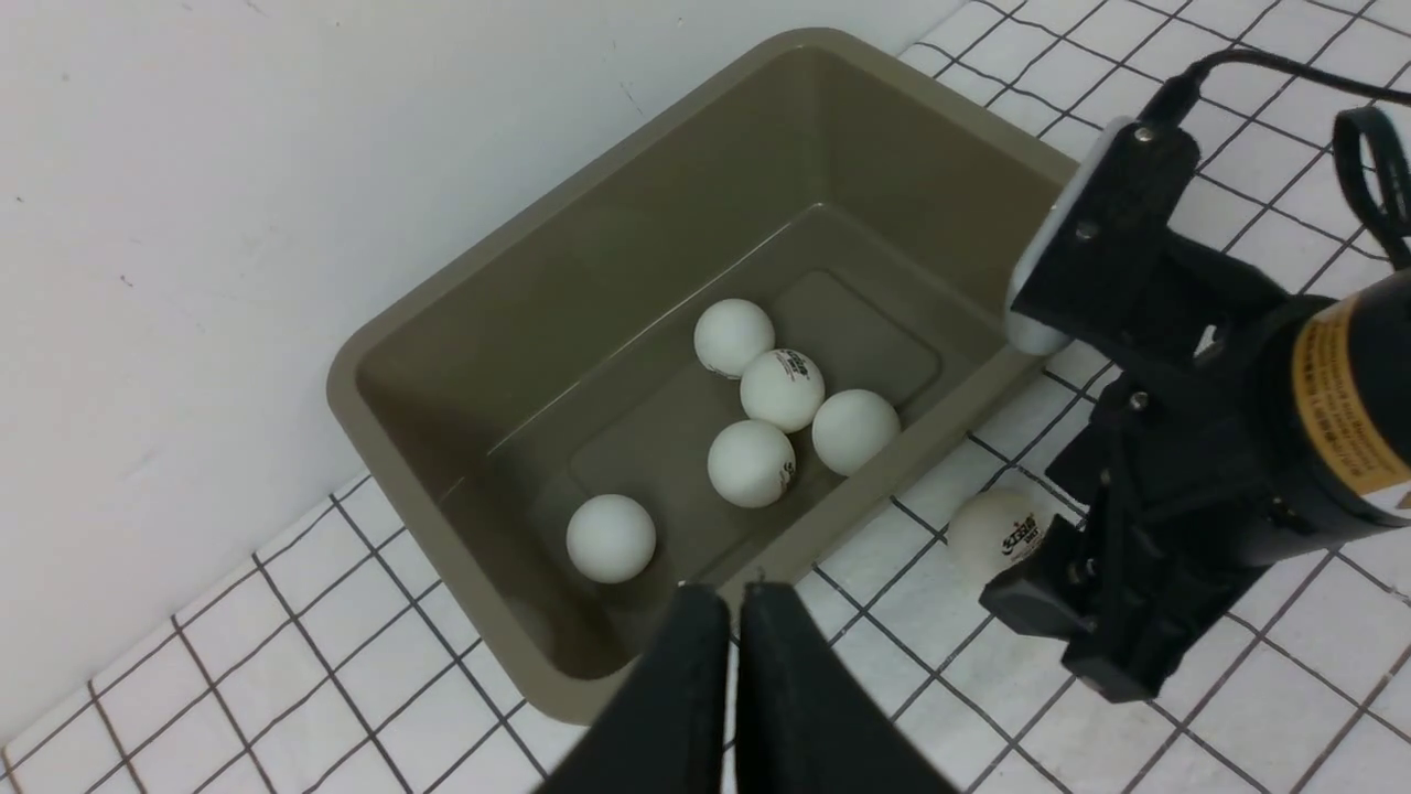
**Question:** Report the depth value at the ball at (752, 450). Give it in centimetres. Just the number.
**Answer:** 43.3

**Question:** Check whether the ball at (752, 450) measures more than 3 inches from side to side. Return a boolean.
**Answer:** false

